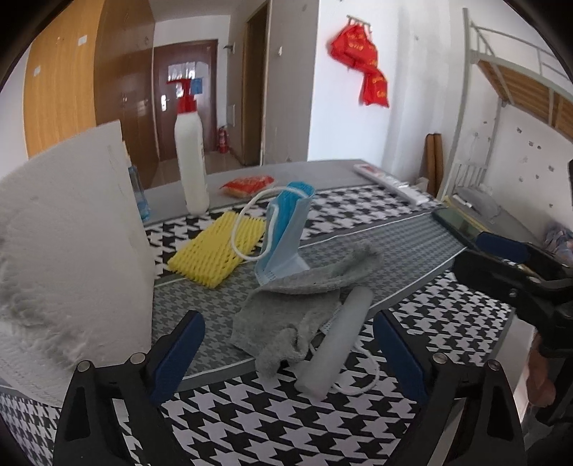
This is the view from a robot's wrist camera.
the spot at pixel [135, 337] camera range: 119 mm.
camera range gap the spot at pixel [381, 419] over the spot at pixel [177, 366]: 38 mm.
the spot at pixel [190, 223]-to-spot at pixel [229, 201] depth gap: 48 mm.
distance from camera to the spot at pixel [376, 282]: 216 mm.
